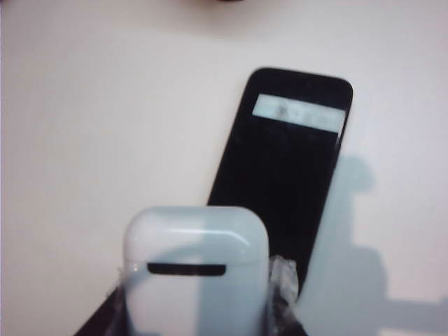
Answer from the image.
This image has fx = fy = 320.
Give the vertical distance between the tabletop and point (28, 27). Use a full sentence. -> Point (28, 27) is 0.0 centimeters above the tabletop.
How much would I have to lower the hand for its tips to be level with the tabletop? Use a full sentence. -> The fingertips are 13.8 centimeters off the tabletop.
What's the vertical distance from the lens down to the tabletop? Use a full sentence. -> The camera is 23.4 centimeters above the tabletop.
